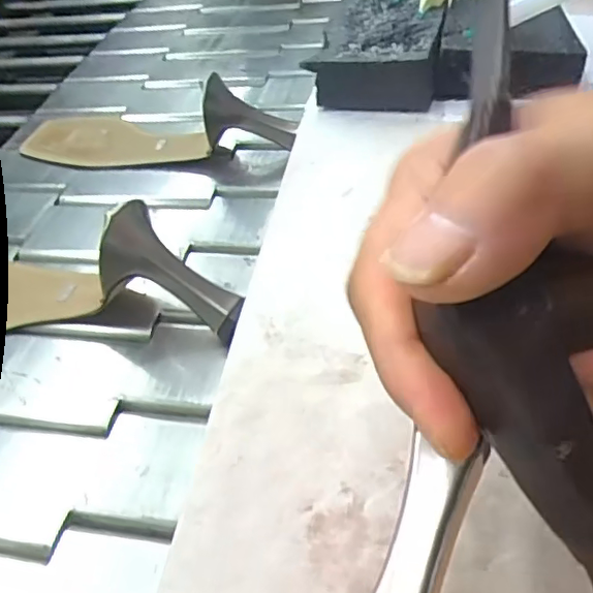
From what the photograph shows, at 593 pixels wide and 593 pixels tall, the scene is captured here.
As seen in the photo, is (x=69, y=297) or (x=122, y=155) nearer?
(x=69, y=297)

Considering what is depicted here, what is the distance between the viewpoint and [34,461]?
307mm

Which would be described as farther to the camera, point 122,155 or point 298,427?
point 122,155

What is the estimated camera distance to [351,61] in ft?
1.263

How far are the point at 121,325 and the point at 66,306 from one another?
0.121 ft

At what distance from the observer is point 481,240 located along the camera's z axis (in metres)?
0.114

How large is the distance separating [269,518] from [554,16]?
338mm

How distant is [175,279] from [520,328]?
240 millimetres

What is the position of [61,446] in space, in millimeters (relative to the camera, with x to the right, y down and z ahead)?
(-121, 78, 312)

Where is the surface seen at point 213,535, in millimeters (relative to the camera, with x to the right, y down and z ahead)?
(-29, 83, 210)

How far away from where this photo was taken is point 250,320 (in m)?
0.289

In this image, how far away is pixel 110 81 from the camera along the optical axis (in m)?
0.640

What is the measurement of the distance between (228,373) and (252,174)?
256 mm

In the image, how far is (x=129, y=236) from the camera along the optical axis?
33.2 cm

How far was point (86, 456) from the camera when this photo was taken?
0.304 m

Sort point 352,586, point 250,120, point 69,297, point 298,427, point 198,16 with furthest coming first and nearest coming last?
point 198,16, point 250,120, point 69,297, point 298,427, point 352,586

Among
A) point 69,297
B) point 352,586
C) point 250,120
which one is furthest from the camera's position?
point 250,120

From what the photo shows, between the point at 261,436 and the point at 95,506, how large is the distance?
10.3 cm

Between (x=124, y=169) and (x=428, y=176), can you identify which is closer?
(x=428, y=176)

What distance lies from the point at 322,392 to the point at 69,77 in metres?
0.555

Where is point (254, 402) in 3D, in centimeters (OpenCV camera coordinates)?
(-1.7, 4.3, 24.7)

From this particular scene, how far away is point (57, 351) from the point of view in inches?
14.05

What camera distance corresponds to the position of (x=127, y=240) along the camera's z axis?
33.3 cm
